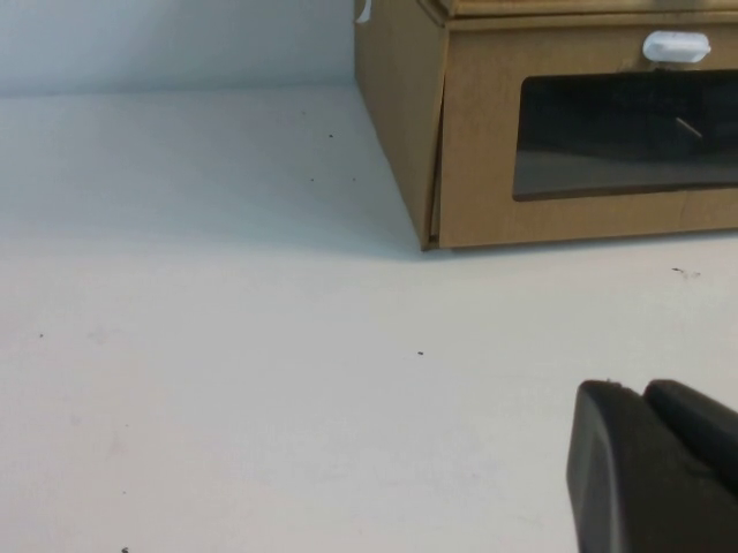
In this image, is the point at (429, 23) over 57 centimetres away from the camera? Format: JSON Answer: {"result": false}
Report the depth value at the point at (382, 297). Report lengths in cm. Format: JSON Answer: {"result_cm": 38.8}
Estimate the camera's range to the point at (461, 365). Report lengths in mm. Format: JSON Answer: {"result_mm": 345}
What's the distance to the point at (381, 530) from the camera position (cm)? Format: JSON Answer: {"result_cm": 26.8}
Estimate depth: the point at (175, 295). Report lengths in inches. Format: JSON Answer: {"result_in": 15.2}
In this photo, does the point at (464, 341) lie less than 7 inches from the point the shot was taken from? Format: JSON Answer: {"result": false}
